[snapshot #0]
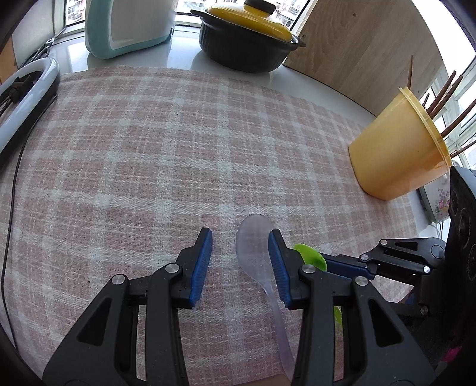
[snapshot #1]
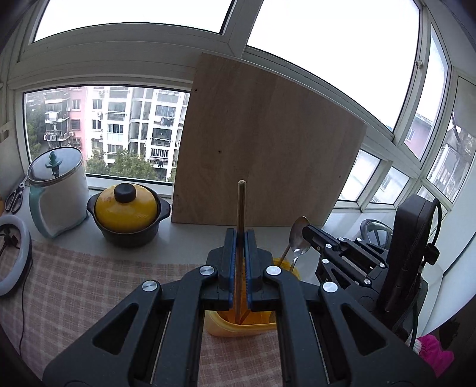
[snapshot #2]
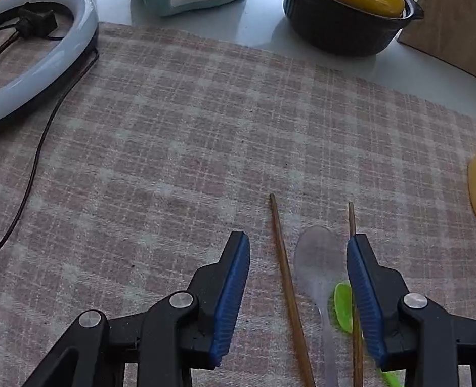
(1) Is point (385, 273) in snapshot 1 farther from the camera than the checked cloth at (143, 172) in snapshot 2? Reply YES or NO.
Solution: NO
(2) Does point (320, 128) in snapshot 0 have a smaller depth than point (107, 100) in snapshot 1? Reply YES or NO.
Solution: YES
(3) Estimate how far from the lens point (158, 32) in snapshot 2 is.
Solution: About 30.6 centimeters
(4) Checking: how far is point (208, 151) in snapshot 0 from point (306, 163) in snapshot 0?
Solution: About 10.8 centimeters
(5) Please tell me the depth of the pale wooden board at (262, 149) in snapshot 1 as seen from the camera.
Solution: About 42.8 centimeters
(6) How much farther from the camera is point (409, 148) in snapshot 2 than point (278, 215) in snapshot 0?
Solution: 12.5 centimeters
